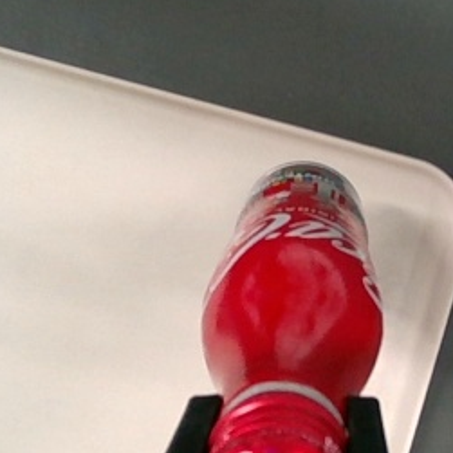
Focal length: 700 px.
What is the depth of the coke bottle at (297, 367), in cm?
17.4
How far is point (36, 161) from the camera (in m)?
0.380
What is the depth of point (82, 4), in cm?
37.9
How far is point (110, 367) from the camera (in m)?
0.374
